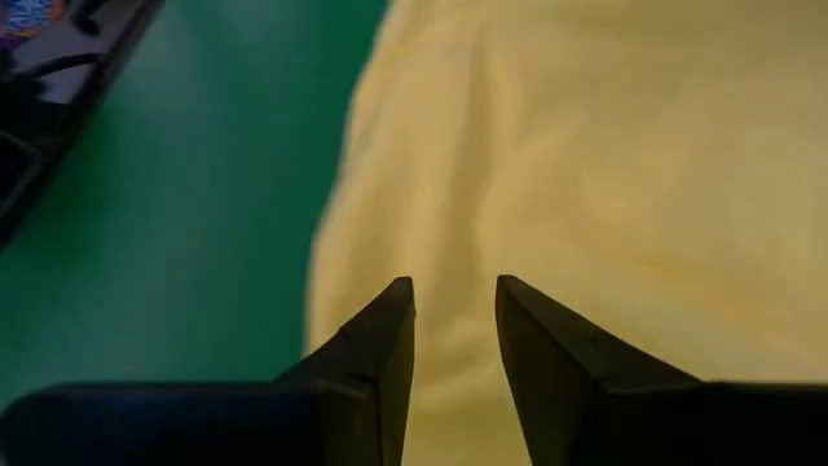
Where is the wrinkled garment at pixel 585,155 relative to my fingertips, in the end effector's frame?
right 0.066 meters, then up 0.023 meters, then forward 0.092 meters

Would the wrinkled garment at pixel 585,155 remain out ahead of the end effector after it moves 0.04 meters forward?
yep

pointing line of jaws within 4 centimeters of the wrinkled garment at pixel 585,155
nope

